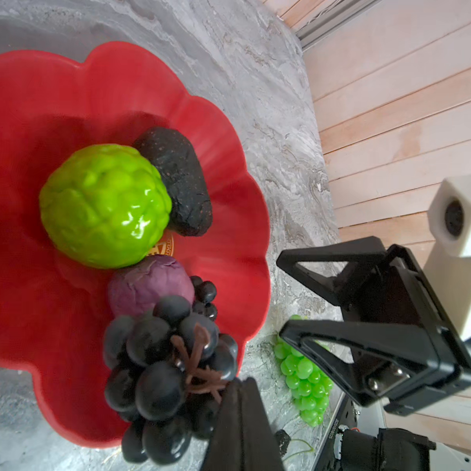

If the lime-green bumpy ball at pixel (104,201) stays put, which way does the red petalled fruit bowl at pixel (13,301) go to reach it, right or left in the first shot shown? right
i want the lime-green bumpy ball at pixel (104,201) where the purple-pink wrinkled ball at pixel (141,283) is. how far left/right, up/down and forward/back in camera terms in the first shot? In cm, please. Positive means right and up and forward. +0.7, -4.6, +3.3
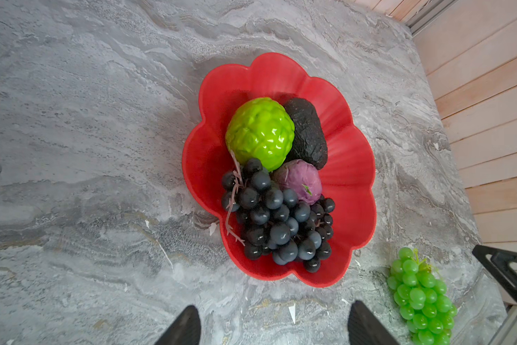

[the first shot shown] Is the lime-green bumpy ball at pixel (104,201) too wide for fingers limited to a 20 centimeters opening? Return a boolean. False
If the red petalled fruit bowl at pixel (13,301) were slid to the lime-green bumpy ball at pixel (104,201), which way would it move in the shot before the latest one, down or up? up
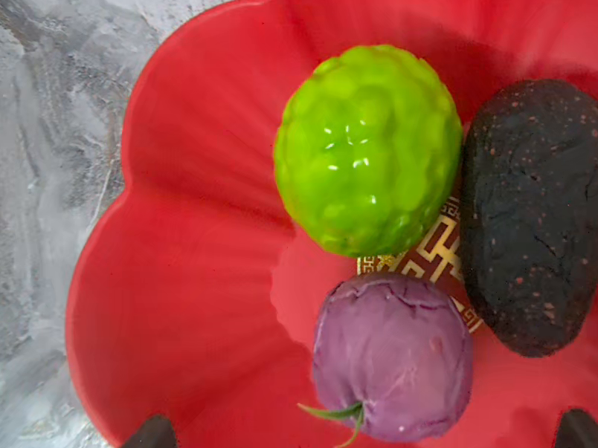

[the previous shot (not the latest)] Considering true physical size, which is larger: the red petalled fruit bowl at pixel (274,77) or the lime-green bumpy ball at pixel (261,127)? red petalled fruit bowl
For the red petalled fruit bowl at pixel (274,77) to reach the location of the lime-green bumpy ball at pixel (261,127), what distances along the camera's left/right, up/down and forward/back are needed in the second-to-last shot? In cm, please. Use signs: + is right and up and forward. -1.4, -7.4, -6.8
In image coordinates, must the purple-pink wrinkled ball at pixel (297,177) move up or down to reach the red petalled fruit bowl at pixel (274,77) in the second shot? up
